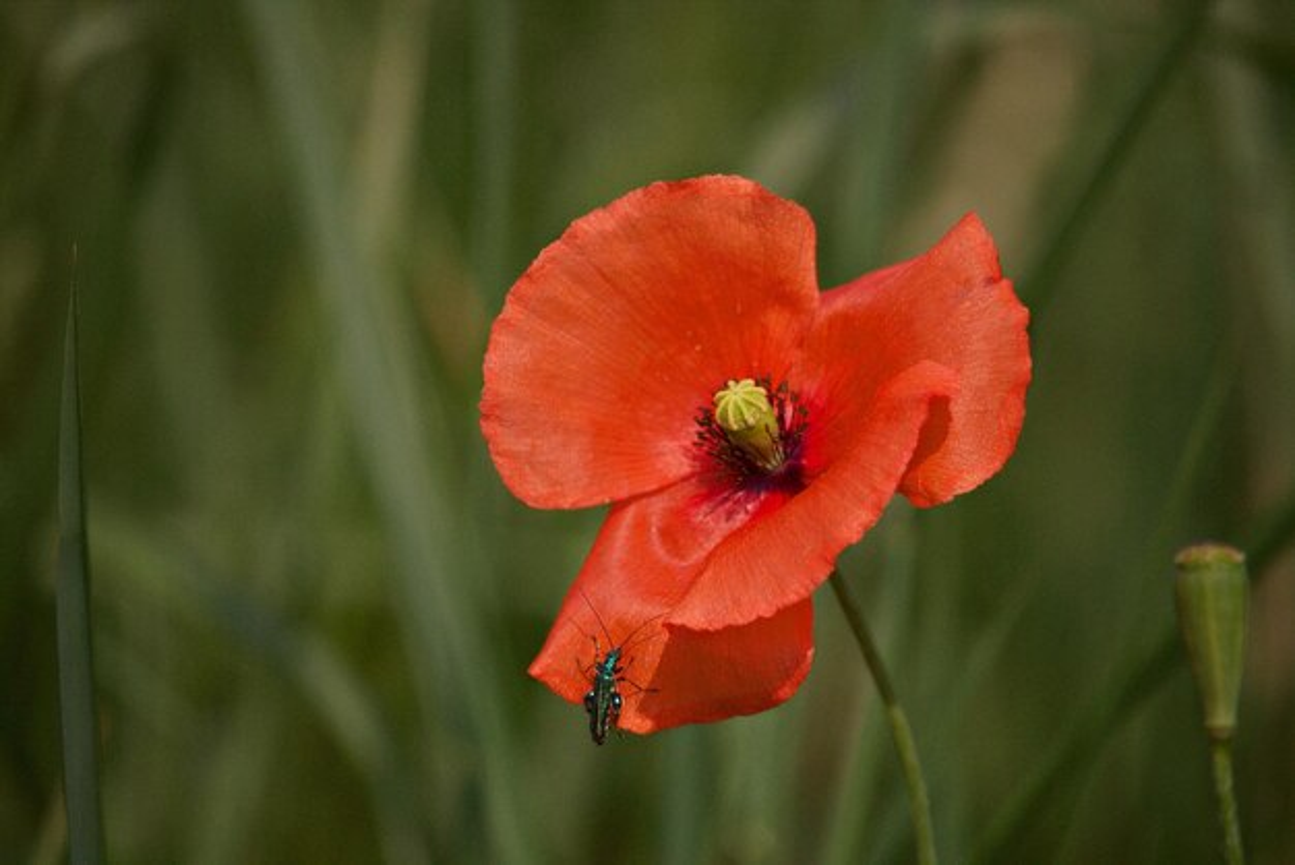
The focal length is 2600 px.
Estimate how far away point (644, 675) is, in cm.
23.8
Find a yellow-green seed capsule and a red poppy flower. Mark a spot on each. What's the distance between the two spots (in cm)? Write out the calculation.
Yellow-green seed capsule: at (1215, 628), depth ≈ 22.2 cm
Red poppy flower: at (735, 429), depth ≈ 25.1 cm
Offset across the image ≈ 4.3 cm
Depth offset = 25.1 - 22.2 = 2.9 cm
Straight-line distance = √(offset across the image² + depth offset²) = √(4.3² + 2.9²) = 5.2 cm
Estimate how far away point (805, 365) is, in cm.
26.2
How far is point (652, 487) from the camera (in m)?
0.259
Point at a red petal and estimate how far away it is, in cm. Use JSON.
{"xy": [640, 334], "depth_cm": 25.8}
